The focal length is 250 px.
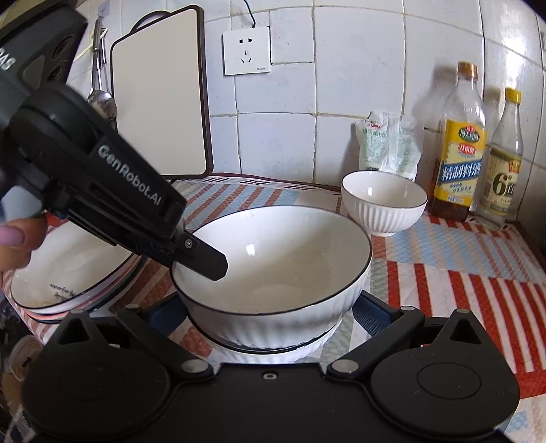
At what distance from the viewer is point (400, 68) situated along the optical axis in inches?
11.93

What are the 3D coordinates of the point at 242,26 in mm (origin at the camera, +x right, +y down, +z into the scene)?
(-48, -370, 335)

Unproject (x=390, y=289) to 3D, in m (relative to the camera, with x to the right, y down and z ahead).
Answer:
(0.117, 0.052, 0.225)

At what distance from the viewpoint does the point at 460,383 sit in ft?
0.131

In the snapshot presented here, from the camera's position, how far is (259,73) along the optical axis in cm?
38.0

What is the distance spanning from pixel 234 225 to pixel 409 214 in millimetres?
198

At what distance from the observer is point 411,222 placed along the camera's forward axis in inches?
10.44

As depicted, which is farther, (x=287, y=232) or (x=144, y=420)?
(x=287, y=232)

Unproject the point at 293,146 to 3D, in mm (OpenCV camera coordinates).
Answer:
(44, -161, 438)

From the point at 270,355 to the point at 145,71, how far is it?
55.3 cm

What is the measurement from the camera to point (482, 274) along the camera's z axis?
0.228 metres

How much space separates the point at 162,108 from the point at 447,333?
533 mm

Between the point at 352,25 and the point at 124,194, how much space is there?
42.6 cm

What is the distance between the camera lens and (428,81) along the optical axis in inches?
11.69

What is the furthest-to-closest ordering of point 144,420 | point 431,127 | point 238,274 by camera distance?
1. point 431,127
2. point 238,274
3. point 144,420

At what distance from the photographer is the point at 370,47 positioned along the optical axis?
11.83 inches

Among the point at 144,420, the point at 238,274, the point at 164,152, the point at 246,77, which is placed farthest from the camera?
the point at 164,152

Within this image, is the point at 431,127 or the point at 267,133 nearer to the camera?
the point at 431,127

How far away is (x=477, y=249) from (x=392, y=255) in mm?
152

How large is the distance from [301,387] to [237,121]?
46.9cm

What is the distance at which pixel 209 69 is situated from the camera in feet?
1.299

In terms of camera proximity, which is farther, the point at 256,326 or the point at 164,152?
the point at 164,152

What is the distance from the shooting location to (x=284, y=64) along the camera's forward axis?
360mm
